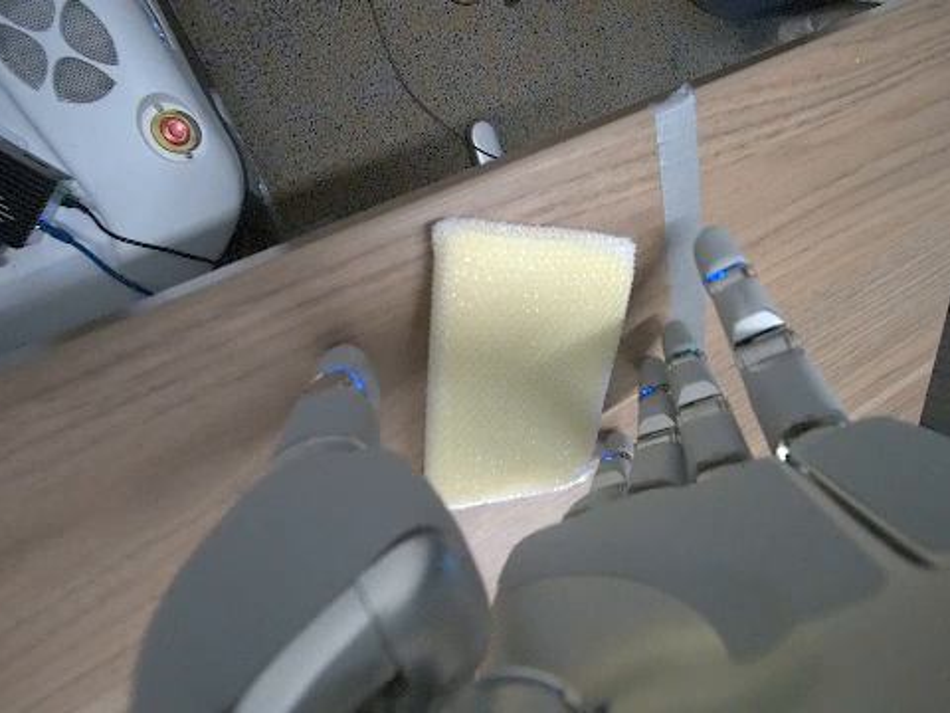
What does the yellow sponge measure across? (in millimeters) 71 mm
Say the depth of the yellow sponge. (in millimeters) 154 mm
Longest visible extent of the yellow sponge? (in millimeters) 103 mm
